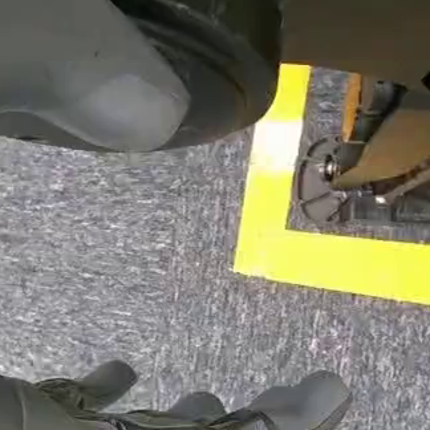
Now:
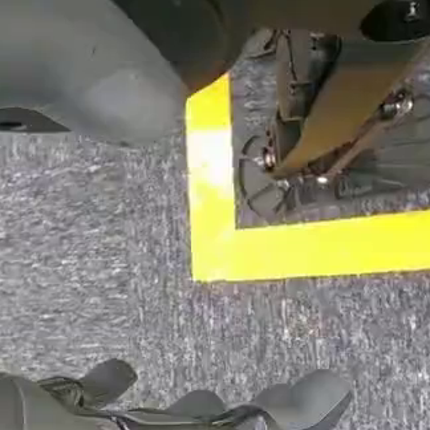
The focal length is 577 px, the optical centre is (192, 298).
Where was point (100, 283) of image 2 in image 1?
[143, 254]
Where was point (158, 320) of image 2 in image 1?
[191, 302]
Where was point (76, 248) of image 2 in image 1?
[127, 215]
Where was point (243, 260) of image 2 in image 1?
[286, 262]
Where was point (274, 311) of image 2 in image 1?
[306, 319]
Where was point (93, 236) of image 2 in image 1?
[145, 207]
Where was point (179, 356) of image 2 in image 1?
[205, 342]
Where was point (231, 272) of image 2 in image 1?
[272, 271]
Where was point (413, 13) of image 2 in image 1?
out of view
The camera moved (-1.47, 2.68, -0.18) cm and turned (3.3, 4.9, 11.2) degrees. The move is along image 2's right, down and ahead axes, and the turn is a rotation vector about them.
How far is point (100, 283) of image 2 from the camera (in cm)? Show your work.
Same point in image 1: (143, 254)
Lens distortion: small
With the camera's turn undone = (143, 254) rotated by (-3.3, -4.9, -11.2) degrees = (89, 302)
Disparity in y = 302 − 283 = 19 px
Pixels from centre = 302 − 298 = 4 px
Depth = (focal length × move down − pixels from centre × move ahead) / disparity = (577 × 2.68 − 4 × (-0.18)) / 19 = (1546.36 − (-0.72)) / 19 = 1547.08 / 19 = 81.4 cm
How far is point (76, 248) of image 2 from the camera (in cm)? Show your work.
Same point in image 1: (127, 215)
Lens distortion: small
With the camera's turn undone = (127, 215) rotated by (-3.3, -4.9, -11.2) degrees = (65, 267)
Disparity in y = 267 − 248 = 19 px
Pixels from centre = 267 − 298 = -31 px
Depth = (focal length × move down − pixels from centre × move ahead) / disparity = (577 × 2.68 − (-31) × (-0.18)) / 19 = (1546.36 − 5.58) / 19 = 1540.78 / 19 = 81.1 cm
